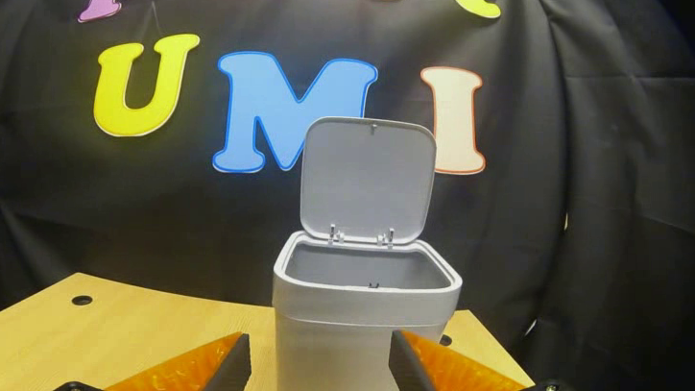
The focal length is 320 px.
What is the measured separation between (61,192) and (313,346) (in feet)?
2.500

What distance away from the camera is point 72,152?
1.758ft

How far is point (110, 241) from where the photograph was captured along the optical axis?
58.8 centimetres

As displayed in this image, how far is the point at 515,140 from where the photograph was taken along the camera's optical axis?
0.702m

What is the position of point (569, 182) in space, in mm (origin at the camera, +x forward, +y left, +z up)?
(686, -622, 50)

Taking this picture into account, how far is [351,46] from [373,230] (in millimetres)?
482

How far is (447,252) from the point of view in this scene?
715mm

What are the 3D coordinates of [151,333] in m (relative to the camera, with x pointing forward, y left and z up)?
(0.443, 0.375, -0.302)

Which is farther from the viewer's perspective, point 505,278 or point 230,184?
point 505,278

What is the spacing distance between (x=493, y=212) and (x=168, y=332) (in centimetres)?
80.5

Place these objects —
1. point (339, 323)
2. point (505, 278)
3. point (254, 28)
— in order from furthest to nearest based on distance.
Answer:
point (505, 278) > point (254, 28) > point (339, 323)

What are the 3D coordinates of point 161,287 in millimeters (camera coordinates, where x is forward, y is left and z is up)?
(630, 462, -260)

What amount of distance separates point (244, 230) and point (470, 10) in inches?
35.26

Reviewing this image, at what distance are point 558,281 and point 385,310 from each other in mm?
724

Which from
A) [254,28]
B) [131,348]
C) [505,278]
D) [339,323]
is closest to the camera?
[339,323]

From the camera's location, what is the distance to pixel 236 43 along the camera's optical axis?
1.939 ft

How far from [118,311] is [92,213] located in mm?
293

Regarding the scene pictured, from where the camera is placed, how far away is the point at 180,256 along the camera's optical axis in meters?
0.630

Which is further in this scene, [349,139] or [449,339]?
[449,339]

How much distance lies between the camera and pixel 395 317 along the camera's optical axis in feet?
0.875

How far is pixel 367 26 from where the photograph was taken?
0.631 m

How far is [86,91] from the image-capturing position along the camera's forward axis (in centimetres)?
52.4

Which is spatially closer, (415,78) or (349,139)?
(349,139)
